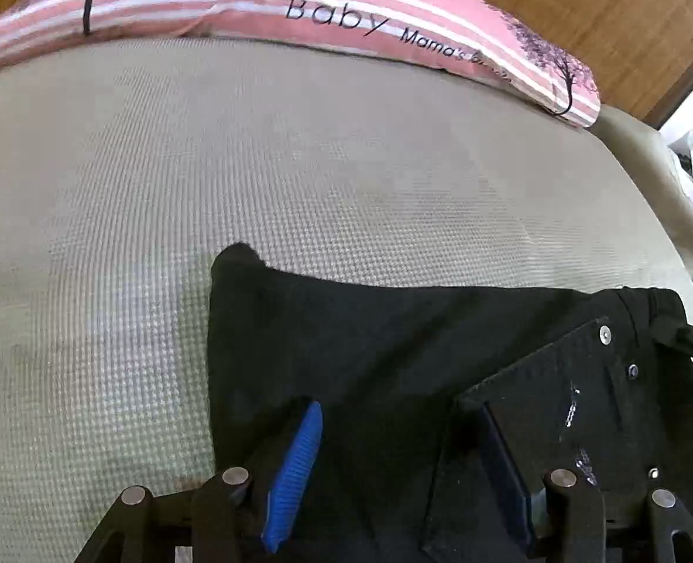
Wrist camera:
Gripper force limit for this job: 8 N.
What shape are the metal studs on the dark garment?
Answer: They are round.
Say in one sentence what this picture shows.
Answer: It shows a gripper reaching over a folded black garment on a light, textured fabric surface.
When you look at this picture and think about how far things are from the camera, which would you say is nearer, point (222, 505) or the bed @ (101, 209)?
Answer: point (222, 505)
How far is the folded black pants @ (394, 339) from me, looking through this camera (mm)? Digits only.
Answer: 137
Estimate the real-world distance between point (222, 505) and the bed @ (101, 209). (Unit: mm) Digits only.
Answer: 152
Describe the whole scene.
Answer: A dark folded garment with a pocket and small metal studs lies on a pale, textured fabric surface. A pink striped fabric item with printed lettering runs along the top, and some brown wood shows in the upper right corner. Gripper fingers with blue pads reach in from the bottom.
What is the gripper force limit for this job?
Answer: 8 N
